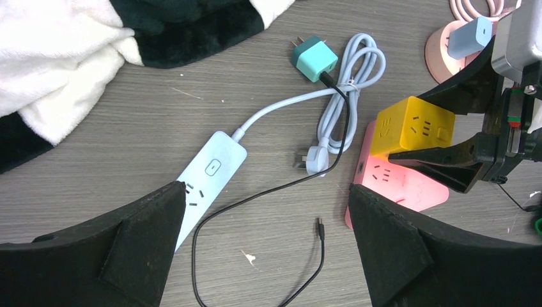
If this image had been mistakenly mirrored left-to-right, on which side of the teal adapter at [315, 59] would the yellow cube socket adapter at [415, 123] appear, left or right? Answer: left
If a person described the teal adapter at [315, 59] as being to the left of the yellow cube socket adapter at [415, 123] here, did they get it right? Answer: yes
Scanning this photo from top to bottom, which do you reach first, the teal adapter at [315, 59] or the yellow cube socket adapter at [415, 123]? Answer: the teal adapter
